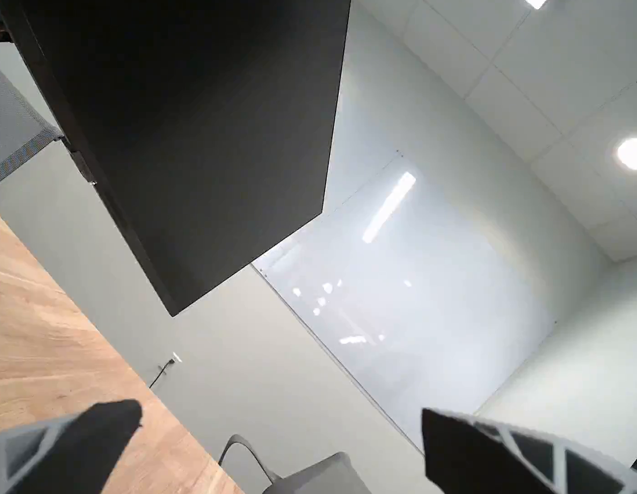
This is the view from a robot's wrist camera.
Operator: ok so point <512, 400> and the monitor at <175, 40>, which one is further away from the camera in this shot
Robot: point <512, 400>
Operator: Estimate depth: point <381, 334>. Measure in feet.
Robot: 8.7 ft
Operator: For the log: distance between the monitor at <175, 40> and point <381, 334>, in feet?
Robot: 8.0 ft
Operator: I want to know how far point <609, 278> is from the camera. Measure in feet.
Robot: 9.0 ft
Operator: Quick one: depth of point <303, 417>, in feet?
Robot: 8.2 ft
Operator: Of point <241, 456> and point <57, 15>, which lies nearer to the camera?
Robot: point <57, 15>
